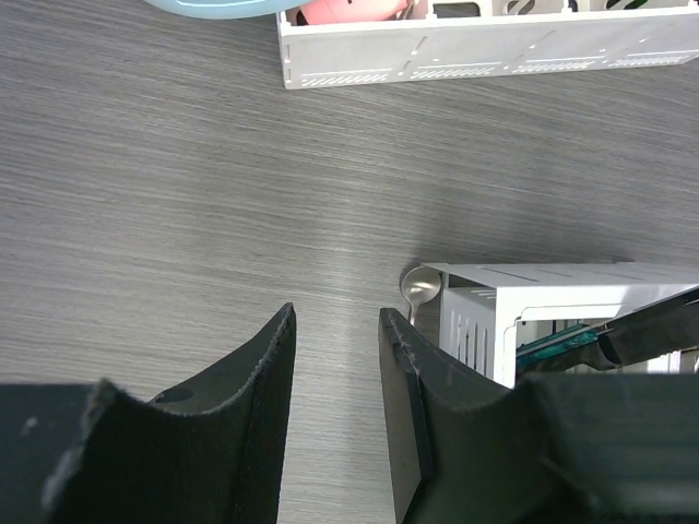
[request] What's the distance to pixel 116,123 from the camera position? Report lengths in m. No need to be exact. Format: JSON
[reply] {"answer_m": 0.30}
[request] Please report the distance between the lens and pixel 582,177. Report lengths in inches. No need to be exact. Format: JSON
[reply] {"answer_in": 14}
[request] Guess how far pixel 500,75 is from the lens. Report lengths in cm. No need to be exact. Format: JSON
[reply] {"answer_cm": 33}
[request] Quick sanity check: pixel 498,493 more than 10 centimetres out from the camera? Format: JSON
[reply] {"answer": false}
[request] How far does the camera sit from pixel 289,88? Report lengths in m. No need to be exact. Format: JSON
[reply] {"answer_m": 0.31}
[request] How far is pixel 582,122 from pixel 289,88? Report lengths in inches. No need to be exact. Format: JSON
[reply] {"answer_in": 9}
